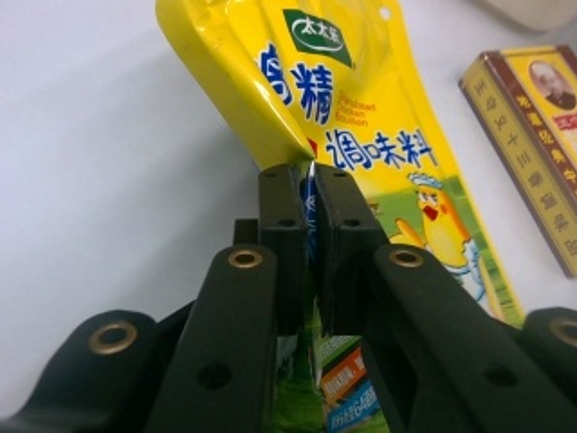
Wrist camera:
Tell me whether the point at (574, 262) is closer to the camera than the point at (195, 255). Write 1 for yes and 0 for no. 0
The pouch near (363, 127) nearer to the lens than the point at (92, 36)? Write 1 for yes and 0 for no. 1
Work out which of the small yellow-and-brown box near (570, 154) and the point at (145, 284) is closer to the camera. The point at (145, 284).
